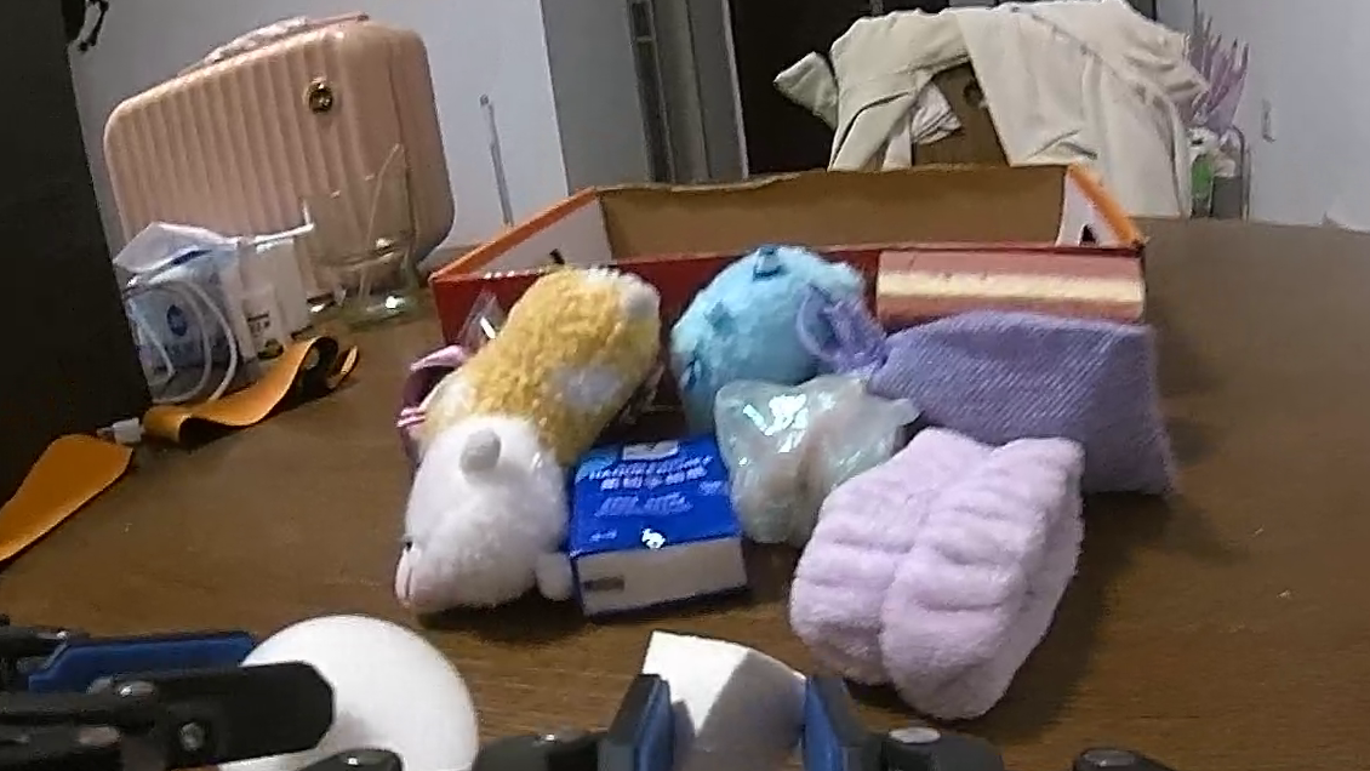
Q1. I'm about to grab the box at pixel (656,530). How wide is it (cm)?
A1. 5.1

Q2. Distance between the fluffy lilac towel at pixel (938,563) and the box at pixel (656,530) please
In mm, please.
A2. 93

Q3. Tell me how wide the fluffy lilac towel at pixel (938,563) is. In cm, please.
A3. 6.9

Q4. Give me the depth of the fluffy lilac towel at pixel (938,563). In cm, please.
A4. 21.2

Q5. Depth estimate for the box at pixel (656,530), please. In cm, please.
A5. 27.1

